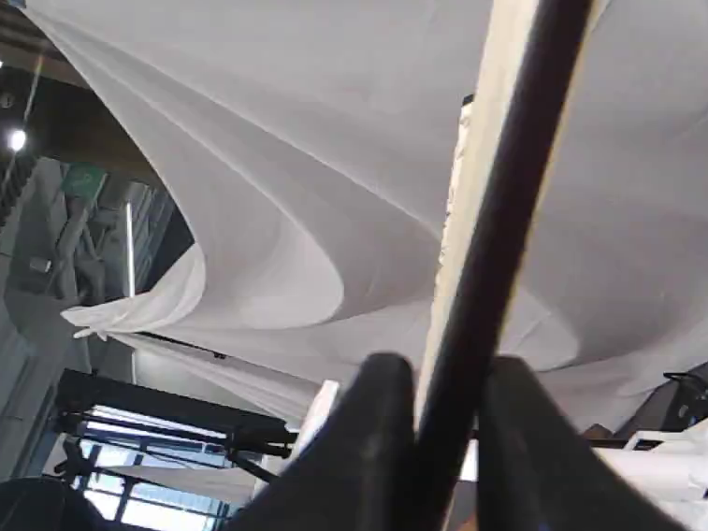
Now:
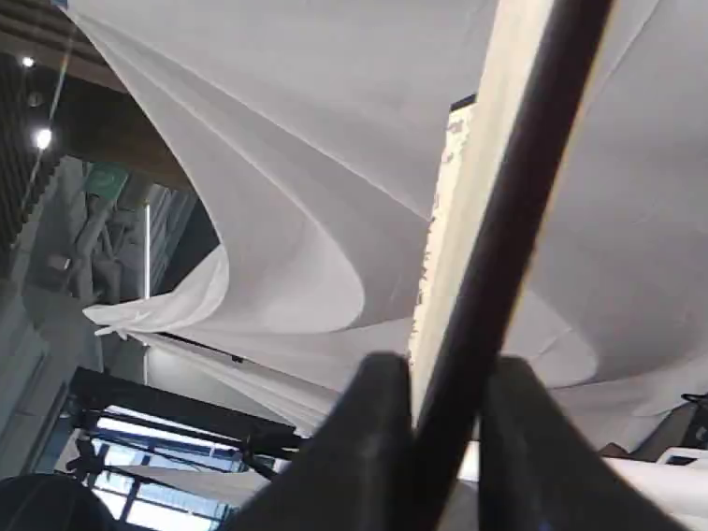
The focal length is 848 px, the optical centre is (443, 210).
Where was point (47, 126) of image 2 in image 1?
[21, 128]
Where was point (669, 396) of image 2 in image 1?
[651, 375]
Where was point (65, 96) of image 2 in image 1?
[39, 97]
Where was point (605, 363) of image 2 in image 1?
[586, 345]
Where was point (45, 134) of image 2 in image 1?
[19, 135]
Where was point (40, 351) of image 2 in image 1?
[26, 355]
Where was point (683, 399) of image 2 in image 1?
[665, 378]
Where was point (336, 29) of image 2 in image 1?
[299, 20]
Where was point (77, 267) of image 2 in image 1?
[59, 269]
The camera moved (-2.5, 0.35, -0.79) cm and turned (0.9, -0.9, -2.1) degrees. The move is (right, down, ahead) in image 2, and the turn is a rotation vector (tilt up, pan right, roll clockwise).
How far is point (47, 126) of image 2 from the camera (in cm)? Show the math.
Match in image 1: (21, 128)
Lens distortion: small
Corrected for the turn = (21, 128) rotated by (-0.9, 0.9, 2.1) degrees = (41, 127)
Shift in x = 41 - 47 = -6 px, too small to triangulate
Depth ~ 409.4 cm
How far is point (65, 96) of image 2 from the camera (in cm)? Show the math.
Match in image 1: (39, 97)
Lens distortion: small
Corrected for the turn = (39, 97) rotated by (-0.9, 0.9, 2.1) degrees = (60, 97)
Shift in x = 60 - 65 = -5 px, too small to triangulate
Depth ~ 403.3 cm
